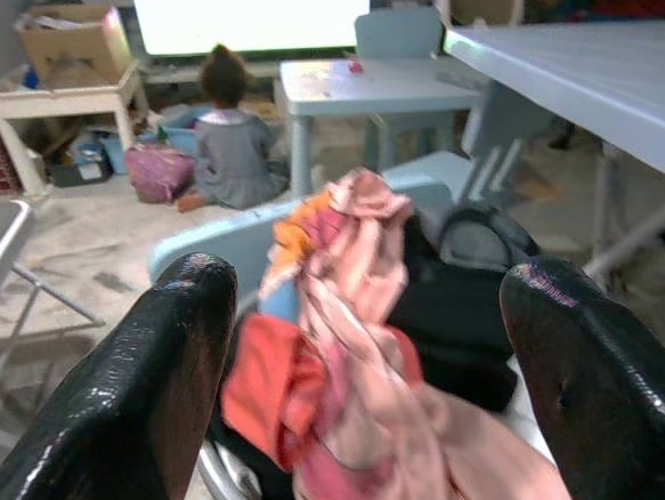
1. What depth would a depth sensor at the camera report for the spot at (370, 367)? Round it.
I'd estimate 30 centimeters.
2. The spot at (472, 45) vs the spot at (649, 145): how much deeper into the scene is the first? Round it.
Just about 38 centimeters.
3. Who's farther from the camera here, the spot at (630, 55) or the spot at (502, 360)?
Looks like the spot at (630, 55).
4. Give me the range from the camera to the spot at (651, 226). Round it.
Its depth is about 77 centimeters.
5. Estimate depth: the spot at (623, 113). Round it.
52 centimeters.
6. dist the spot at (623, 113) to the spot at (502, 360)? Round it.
approx 37 centimeters
